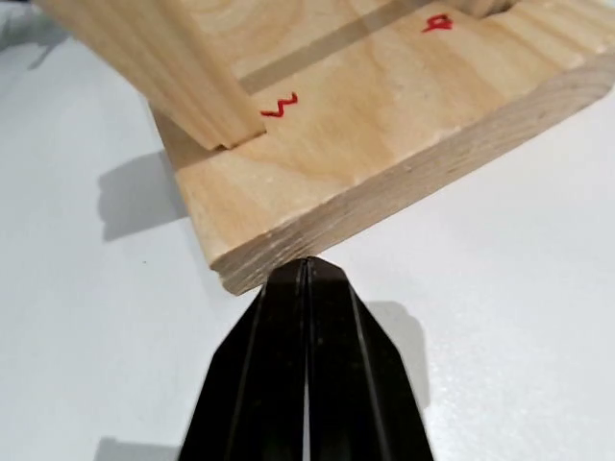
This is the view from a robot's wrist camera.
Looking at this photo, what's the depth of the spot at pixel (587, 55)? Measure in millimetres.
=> 89 mm.
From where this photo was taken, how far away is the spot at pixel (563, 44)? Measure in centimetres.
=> 9.1 cm.
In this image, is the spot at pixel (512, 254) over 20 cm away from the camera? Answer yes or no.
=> No.
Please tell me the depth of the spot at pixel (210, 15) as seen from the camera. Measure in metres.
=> 0.140 m.
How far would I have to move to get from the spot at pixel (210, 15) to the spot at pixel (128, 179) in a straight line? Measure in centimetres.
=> 8.8 cm.
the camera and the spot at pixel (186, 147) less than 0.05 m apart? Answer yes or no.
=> No.
